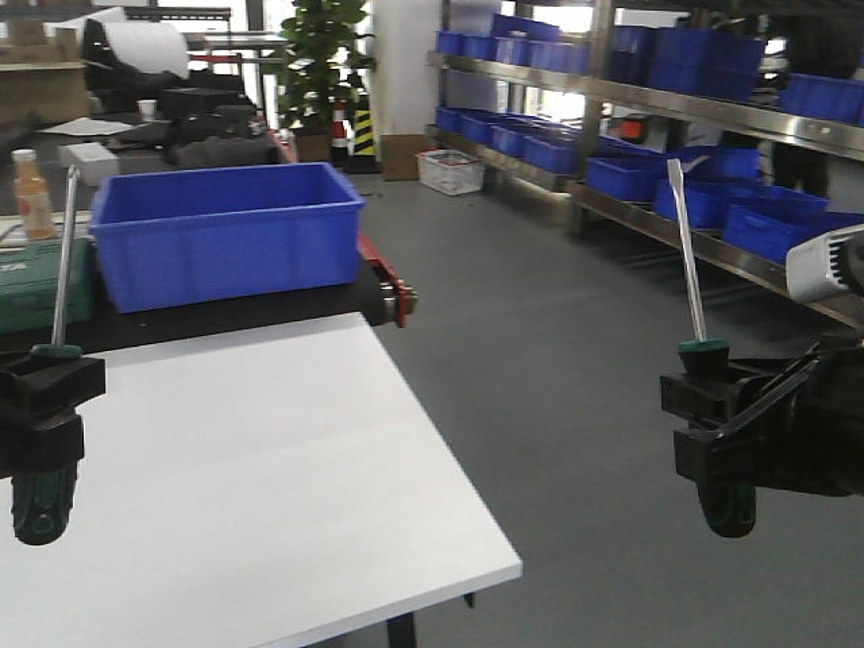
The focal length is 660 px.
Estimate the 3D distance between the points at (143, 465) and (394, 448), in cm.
34.0
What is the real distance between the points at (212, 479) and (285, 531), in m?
0.148
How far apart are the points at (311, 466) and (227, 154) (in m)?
1.281
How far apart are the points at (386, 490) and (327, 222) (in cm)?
59.1
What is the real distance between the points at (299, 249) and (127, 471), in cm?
53.1
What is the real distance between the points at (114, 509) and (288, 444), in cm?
23.0
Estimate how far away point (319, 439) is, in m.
0.948
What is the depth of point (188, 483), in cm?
86.7
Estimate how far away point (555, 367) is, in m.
2.490
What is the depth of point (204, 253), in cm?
121.9
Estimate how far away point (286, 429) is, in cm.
97.0
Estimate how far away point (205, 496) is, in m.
0.846
